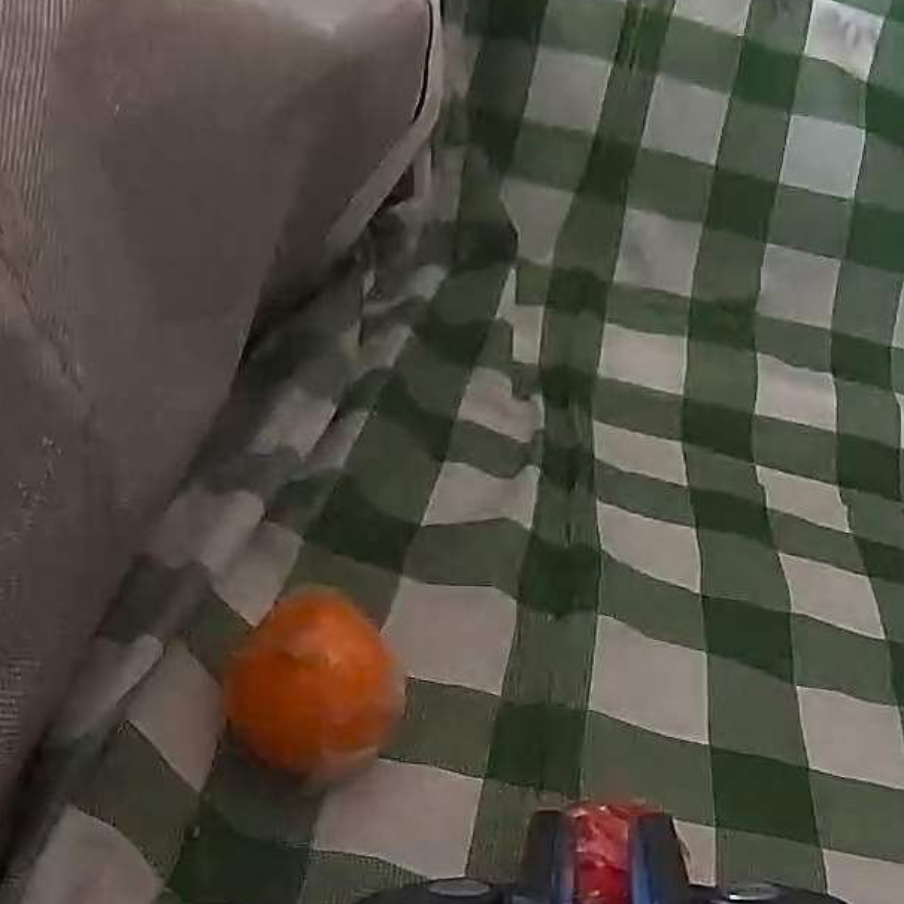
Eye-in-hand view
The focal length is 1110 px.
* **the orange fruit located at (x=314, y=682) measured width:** 3.5 centimetres.
